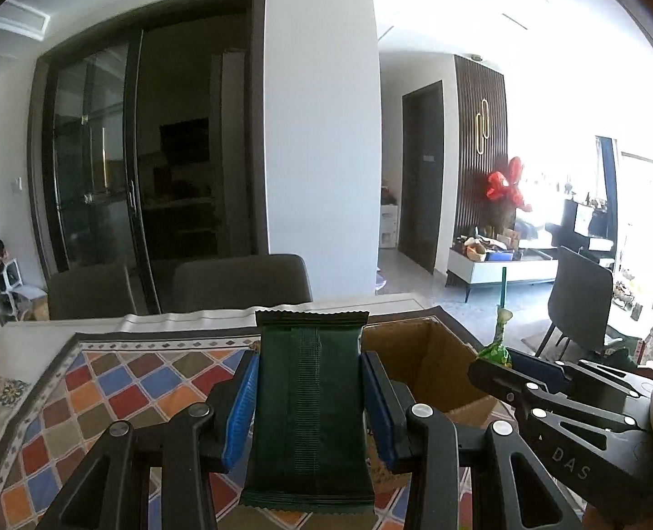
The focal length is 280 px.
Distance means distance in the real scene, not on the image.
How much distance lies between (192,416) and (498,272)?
268.5 cm

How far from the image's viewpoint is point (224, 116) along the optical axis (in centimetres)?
130.8

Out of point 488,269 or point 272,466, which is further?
point 488,269

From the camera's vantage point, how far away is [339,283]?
1.562m

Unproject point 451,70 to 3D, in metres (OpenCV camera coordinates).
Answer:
(1.210, -1.877, 1.997)

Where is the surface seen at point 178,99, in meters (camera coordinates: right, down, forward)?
(-0.869, -1.033, 1.302)

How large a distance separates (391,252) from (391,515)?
137.64 inches

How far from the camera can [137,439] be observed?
0.057m

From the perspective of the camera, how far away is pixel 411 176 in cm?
334.7

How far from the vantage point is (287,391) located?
10.5 cm

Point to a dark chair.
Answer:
(581, 296)

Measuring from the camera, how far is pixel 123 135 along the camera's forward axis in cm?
111.4

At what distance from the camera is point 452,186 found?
2416mm

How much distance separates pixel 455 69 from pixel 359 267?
215.3 cm

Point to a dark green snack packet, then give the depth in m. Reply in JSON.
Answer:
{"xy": [308, 409], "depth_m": 0.100}

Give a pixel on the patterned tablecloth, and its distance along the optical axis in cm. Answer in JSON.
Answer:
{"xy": [122, 387], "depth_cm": 36.9}

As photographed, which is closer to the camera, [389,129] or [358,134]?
[358,134]

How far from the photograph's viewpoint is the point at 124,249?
133.2 cm

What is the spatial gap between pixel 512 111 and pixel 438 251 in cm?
180.0

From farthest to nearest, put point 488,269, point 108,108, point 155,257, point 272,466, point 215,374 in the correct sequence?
point 488,269
point 155,257
point 108,108
point 215,374
point 272,466
